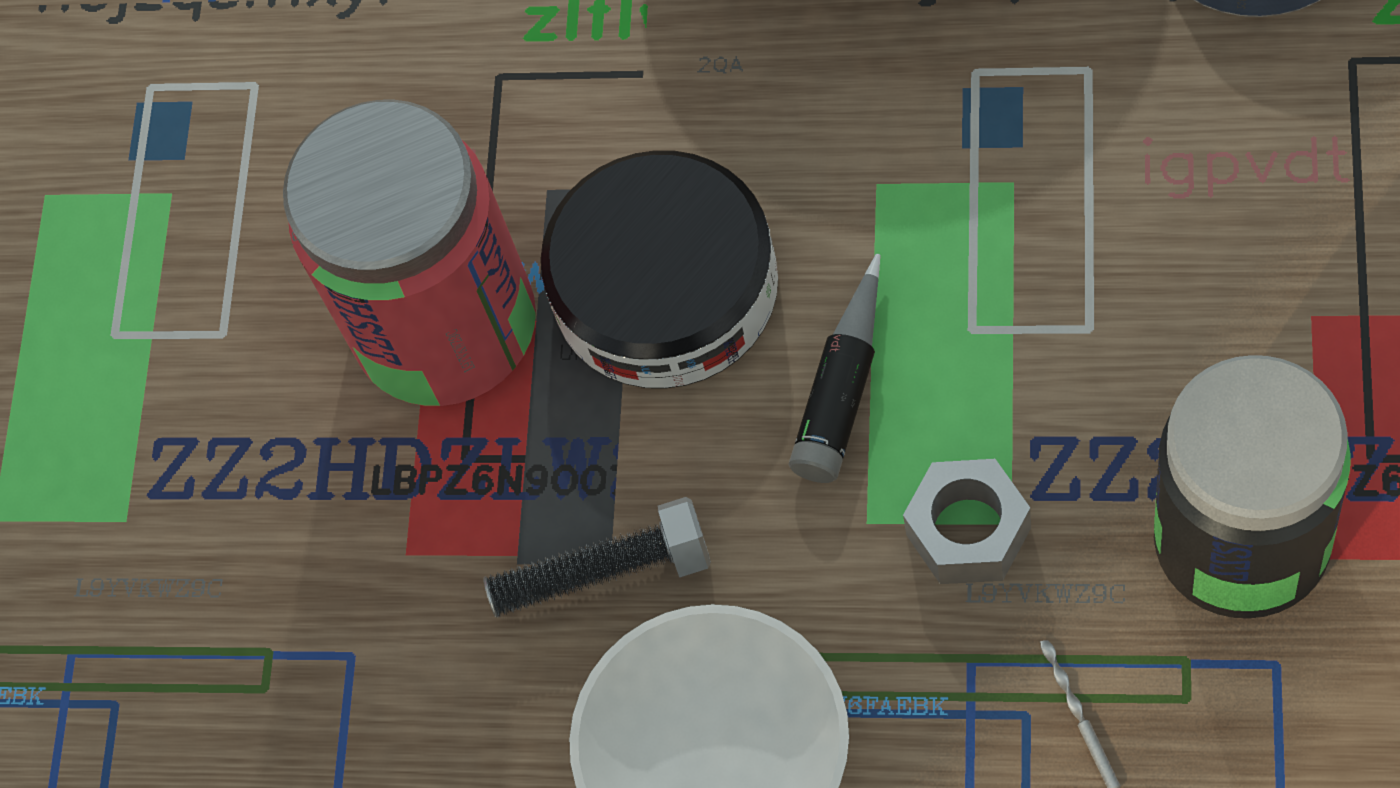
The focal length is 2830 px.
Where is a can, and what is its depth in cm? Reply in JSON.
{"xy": [660, 269], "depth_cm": 102.7}
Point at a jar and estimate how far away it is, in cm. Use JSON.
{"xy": [1250, 486], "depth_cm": 89.9}
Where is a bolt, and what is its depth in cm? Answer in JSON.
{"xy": [605, 561], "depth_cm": 100.2}
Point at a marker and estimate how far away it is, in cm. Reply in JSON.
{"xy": [838, 387], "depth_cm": 101.8}
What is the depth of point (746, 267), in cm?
102.3
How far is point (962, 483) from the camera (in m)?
1.000
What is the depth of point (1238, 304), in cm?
103.2
